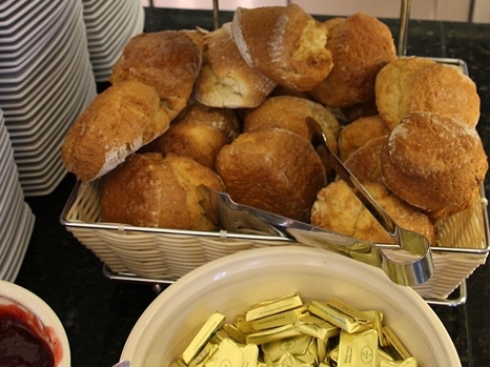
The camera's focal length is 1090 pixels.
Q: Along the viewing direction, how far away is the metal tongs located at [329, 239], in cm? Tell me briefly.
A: Approximately 75.0cm.
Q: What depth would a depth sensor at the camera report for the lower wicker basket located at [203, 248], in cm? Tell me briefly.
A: That's 79.1cm.
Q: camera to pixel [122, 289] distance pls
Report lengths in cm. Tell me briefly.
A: Pixel [122, 289] sits about 85.3cm away.
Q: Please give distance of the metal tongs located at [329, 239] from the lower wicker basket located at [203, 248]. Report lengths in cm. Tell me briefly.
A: roughly 10.0cm
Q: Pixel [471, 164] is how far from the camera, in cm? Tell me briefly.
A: 76.8cm, roughly.
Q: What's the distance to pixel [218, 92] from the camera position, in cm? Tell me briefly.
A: I'd estimate 88.0cm.
